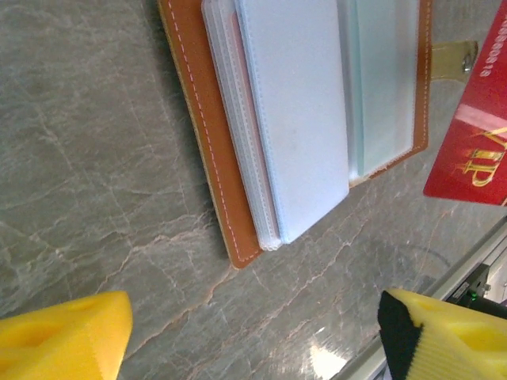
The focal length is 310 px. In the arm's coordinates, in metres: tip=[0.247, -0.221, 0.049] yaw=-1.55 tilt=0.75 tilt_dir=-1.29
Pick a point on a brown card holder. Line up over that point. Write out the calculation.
Brown card holder: at (182, 15)
Going straight down, the gripper lands at: (187, 260)
Offset right in the picture: about 0.000 m
Offset up in the picture: about 0.084 m
Picture right, in the arm's axes = (cos(yaw), sin(yaw)) = (cos(-1.55), sin(-1.55)) = (0.021, -1.000)
Picture up, in the arm's axes = (-sin(yaw), cos(yaw)) = (1.000, 0.021)
Move = offset right * picture right + offset up * picture up = 0.000 * (0.021, -1.000) + 0.084 * (1.000, 0.021) = (0.084, 0.002) m
Target = tip + move = (0.247, -0.221) + (0.084, 0.002) = (0.331, -0.219) m
Distance to move = sqrt(0.084^2 + 0.002^2) = 0.084 m
Lined up to begin with (within 0.02 m)? 0.084 >= 0.02, so no
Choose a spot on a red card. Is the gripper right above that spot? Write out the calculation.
Red card: at (469, 172)
Going straight down, the gripper lands at: (187, 260)
Offset right in the picture: about 0.100 m
Offset up in the picture: about 0.030 m
Picture right, in the arm's axes = (cos(yaw), sin(yaw)) = (cos(-1.55), sin(-1.55)) = (0.021, -1.000)
Picture up, in the arm's axes = (-sin(yaw), cos(yaw)) = (1.000, 0.021)
Move = offset right * picture right + offset up * picture up = 0.100 * (0.021, -1.000) + 0.030 * (1.000, 0.021) = (0.032, -0.099) m
Target = tip + move = (0.247, -0.221) + (0.032, -0.099) = (0.279, -0.320) m
Distance to move = sqrt(0.032^2 + (-0.099)^2) = 0.104 m
Lined up (within 0.02 m)? 0.104 >= 0.02, so no
